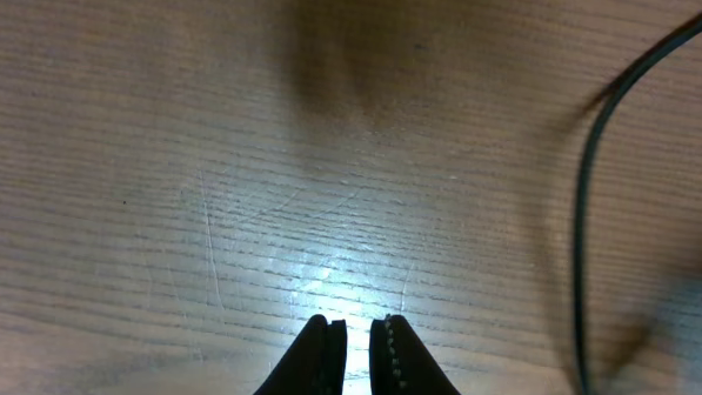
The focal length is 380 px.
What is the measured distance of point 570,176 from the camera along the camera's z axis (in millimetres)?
162

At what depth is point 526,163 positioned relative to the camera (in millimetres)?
160

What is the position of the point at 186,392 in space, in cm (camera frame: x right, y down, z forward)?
(-8.0, 9.5, 18.5)

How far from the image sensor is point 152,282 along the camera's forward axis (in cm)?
16.8

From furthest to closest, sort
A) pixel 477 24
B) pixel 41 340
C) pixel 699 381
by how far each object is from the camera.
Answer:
pixel 699 381 → pixel 41 340 → pixel 477 24

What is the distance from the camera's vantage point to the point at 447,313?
0.178m

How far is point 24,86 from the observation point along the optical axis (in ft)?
0.474

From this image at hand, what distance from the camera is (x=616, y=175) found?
0.533ft

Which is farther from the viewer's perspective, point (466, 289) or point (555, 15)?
point (466, 289)

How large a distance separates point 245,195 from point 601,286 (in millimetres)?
170

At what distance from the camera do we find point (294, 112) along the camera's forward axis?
0.150 metres

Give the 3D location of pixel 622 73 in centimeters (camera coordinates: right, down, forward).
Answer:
(10.9, -5.0, 15.1)

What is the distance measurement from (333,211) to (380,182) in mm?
23

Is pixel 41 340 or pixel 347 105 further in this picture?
pixel 41 340

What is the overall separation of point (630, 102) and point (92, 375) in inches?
10.63

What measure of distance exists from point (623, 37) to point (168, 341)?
23.4 cm

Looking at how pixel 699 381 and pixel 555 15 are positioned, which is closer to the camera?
pixel 555 15

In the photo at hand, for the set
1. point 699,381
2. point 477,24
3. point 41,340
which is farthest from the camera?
point 699,381

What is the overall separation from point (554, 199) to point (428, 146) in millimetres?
62

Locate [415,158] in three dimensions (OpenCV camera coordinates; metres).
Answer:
(0.027, -0.016, 0.157)

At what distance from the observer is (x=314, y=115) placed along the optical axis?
0.151 m

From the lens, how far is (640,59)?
0.490 ft

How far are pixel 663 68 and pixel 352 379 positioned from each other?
7.60 inches
